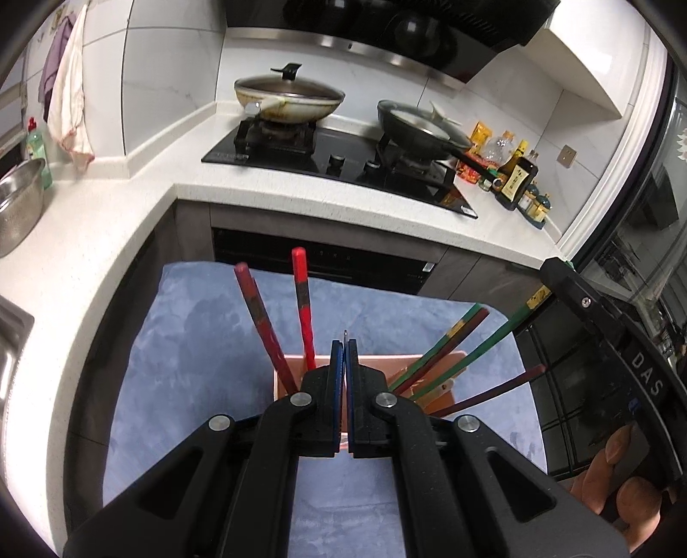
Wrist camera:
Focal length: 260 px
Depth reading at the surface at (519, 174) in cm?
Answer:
78.7 cm
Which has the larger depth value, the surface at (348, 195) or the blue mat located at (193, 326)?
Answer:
the surface at (348, 195)
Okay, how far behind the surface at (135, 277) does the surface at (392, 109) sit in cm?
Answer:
33.0 cm
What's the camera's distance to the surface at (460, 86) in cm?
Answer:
73.8 cm
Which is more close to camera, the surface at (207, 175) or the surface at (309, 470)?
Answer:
the surface at (309, 470)
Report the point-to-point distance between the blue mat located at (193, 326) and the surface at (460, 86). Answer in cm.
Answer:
111.2 cm
